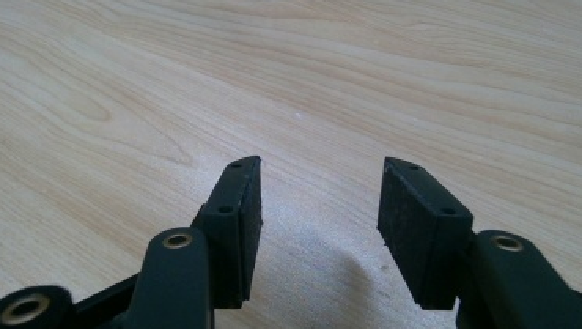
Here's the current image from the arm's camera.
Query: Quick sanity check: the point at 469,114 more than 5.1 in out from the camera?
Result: Yes
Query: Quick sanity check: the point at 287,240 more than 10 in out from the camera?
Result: No
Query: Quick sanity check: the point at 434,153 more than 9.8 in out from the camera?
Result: No
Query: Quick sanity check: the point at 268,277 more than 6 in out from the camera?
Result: No
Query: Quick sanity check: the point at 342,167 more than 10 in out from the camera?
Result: No
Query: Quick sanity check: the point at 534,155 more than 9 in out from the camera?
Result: No
